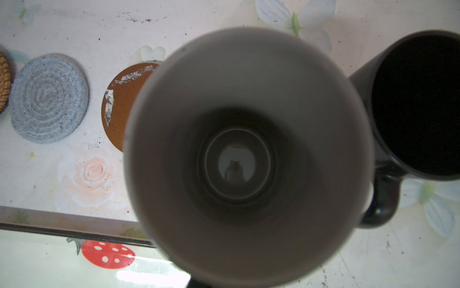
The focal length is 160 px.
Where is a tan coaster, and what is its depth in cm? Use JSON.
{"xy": [122, 91], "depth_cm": 19.7}
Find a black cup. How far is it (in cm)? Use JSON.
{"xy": [417, 69], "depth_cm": 11.7}
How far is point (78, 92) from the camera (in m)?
0.20
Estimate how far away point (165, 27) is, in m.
0.21
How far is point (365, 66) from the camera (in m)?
0.11
